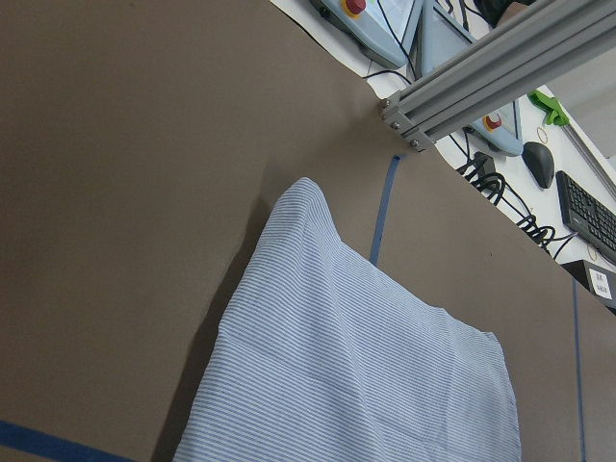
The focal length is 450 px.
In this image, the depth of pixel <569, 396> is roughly 23in.
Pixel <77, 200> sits 11in from the camera.
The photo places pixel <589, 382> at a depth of 24in.
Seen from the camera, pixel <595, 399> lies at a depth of 24in.
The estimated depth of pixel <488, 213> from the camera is 23in.
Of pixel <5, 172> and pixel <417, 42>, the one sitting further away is pixel <417, 42>.
